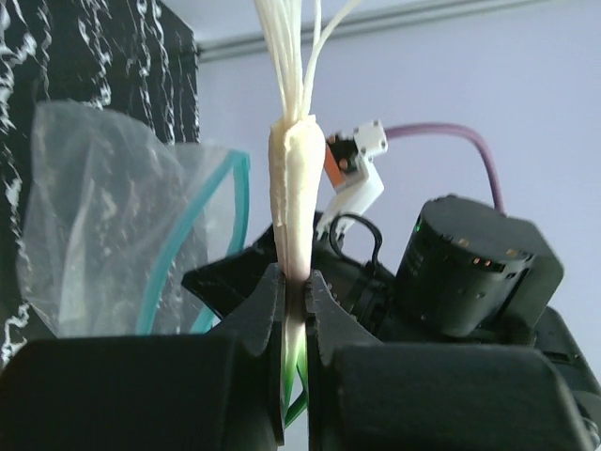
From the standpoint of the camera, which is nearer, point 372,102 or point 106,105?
point 106,105

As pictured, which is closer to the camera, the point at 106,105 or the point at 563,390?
the point at 563,390

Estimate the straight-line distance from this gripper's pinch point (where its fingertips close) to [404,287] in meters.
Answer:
0.079

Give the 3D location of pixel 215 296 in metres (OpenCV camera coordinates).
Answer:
(-0.066, 0.051, 0.278)

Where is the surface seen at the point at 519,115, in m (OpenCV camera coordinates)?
(0.401, -0.209, 0.667)

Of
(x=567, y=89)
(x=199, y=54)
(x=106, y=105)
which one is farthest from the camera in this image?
(x=199, y=54)

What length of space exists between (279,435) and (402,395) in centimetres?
5.8

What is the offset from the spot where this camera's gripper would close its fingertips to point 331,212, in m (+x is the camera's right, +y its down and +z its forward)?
(0.022, -0.030, 0.092)

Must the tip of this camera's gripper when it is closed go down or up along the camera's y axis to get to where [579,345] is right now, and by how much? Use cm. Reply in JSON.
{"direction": "down", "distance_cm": 19.4}

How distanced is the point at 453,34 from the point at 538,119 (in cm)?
22.4

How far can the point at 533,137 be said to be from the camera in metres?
0.664

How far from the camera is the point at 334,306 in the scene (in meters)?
0.100

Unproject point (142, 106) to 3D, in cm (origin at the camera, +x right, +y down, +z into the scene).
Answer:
(-24.7, -18.9, 56.3)

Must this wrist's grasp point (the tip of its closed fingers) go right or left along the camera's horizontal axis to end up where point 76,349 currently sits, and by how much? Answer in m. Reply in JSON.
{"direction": "left", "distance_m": 0.019}

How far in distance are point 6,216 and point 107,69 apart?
0.817 feet

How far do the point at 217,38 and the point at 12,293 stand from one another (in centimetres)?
62.5

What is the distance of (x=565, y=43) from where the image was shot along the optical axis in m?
0.646

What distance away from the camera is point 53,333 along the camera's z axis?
15.63 inches

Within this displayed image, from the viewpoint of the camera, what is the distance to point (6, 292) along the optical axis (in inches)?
13.83

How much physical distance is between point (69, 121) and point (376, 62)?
0.546 meters

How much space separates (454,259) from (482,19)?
2.280 feet

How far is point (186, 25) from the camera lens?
700 mm

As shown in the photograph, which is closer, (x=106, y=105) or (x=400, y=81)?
(x=106, y=105)

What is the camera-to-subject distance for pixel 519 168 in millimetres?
671

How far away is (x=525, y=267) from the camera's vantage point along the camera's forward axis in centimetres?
17.1

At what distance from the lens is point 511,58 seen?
0.665 m

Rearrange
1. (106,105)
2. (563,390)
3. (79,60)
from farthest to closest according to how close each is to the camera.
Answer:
(106,105)
(79,60)
(563,390)
